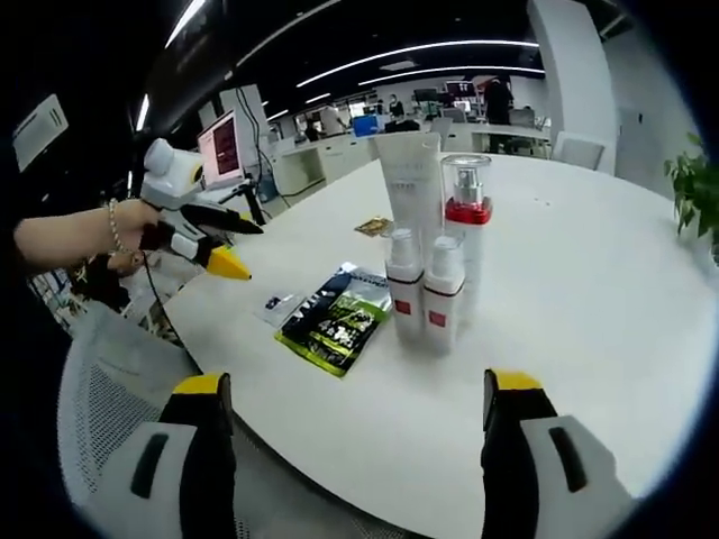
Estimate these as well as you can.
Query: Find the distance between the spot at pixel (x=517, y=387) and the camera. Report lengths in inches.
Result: That's 2.7 in.
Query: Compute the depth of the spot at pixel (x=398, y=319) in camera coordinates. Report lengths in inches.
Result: 8.8 in or so.
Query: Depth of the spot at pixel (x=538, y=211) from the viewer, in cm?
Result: Estimated at 38.4 cm.
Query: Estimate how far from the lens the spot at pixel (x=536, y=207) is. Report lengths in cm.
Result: Close to 40.2 cm.
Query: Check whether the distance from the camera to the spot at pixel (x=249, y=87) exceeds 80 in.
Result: Yes
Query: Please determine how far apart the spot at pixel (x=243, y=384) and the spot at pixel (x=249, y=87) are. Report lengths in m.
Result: About 5.114 m, straight-line.
